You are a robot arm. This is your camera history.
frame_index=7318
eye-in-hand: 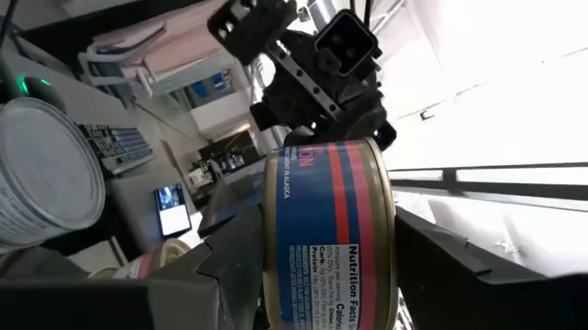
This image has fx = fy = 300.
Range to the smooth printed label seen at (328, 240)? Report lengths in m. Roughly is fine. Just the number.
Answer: 0.1
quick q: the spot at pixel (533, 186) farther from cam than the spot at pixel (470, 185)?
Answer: No
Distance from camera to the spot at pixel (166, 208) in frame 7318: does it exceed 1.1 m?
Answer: No
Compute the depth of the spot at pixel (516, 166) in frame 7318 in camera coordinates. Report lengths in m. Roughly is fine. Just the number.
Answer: 1.5
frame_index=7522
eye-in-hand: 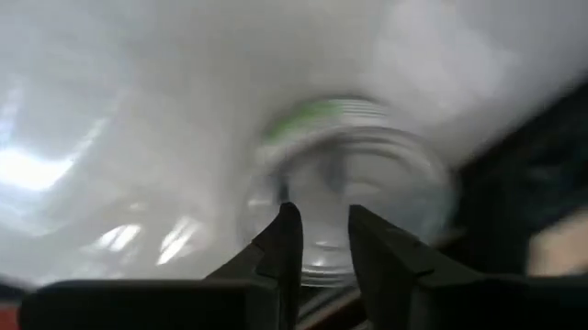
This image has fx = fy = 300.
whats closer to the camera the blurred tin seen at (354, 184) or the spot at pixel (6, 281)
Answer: blurred tin seen at (354, 184)
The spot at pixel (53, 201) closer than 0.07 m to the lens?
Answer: No
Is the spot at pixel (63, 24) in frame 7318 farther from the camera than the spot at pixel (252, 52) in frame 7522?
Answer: Yes
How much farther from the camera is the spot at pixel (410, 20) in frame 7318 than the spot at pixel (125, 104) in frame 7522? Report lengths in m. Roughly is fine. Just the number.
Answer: 2.7
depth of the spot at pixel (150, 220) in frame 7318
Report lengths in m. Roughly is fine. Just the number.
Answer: 0.7
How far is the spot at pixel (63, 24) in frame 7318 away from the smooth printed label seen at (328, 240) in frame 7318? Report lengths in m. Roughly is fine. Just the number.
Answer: 3.0
